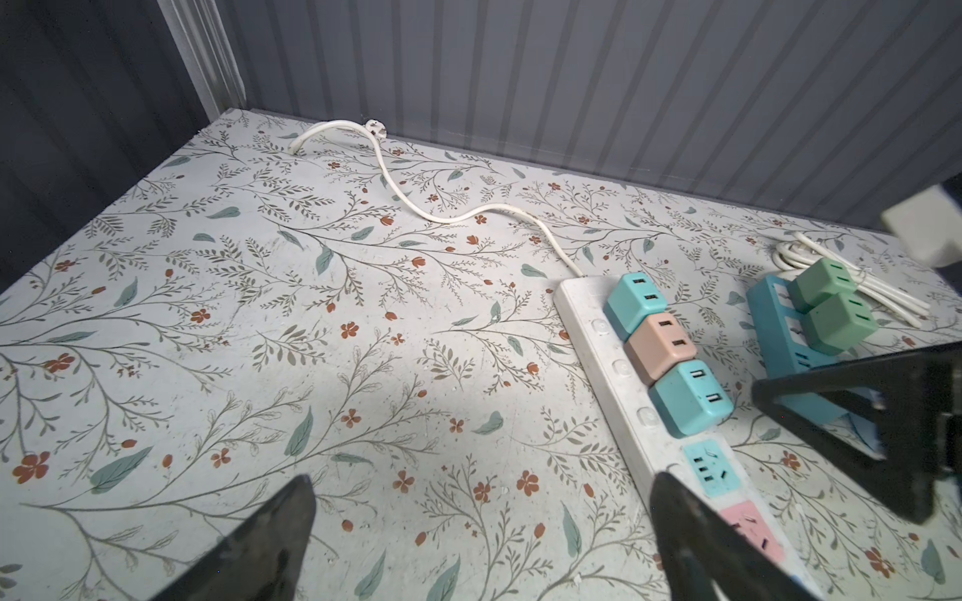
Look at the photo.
> Gust hitting the power strip seen at column 696, row 458 on its centre-facing side: would it move left or right in the photo?
[A] left [B] right
[B]
> If a waterline drawn on the image rose steadily from its bottom edge, which of the green plug seen at column 839, row 324 or the power strip seen at column 696, row 458 would it reach first?
[A] the power strip [B] the green plug
[A]
> Using top-left origin pixel coordinates, which of the green plug seen at column 839, row 324 or the power strip seen at column 696, row 458 has the maximum vertical coordinate?
[A] the green plug [B] the power strip
[B]
